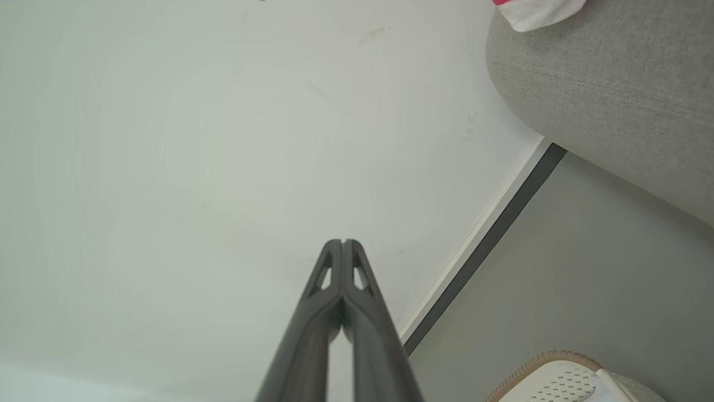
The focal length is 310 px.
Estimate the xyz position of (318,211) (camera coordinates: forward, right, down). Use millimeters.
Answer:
(606, -78, 21)

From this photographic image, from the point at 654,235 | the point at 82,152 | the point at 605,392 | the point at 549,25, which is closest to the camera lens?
the point at 549,25

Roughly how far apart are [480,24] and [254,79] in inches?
14.13

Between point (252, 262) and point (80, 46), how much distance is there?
0.45 meters

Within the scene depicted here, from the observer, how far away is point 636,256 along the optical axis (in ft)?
1.44

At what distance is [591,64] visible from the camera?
22.8 cm

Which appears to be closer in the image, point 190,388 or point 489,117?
point 489,117

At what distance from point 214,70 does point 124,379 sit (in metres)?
0.85

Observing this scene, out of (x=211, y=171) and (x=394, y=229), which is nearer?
(x=211, y=171)

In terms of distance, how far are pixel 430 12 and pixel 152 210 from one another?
0.58m

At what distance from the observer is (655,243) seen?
16.60 inches

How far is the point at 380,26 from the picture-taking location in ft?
1.59

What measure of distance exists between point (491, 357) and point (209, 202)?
2.094ft

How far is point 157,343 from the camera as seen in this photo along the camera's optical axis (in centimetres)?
71.5

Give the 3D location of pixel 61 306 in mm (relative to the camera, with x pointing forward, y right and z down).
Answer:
(632, -673, 236)

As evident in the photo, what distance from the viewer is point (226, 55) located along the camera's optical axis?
0.47 metres

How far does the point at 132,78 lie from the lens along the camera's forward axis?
46.9cm

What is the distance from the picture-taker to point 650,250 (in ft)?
1.39

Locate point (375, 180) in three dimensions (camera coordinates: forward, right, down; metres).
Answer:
(0.593, 0.033, -0.038)

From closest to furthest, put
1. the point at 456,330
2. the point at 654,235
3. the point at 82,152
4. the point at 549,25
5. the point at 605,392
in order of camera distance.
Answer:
the point at 549,25
the point at 605,392
the point at 654,235
the point at 82,152
the point at 456,330

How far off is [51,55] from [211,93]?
23.7 cm

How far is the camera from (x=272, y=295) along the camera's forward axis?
0.69 meters

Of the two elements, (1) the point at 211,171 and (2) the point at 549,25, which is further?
(1) the point at 211,171
